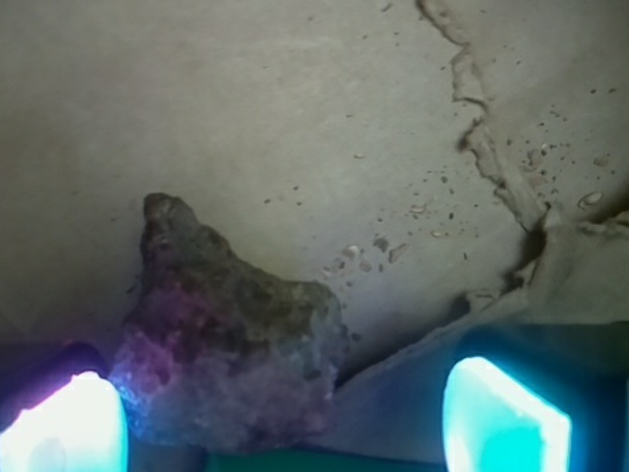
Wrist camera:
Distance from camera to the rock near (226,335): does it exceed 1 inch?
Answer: Yes
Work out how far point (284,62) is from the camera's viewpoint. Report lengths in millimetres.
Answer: 77 millimetres or so.
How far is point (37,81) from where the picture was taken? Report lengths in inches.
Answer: Close to 2.7 inches.
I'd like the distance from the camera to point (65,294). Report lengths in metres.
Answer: I'd say 0.078 metres.
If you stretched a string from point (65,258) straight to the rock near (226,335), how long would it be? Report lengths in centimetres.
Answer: 4.0 centimetres
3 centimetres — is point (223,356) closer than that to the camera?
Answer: No
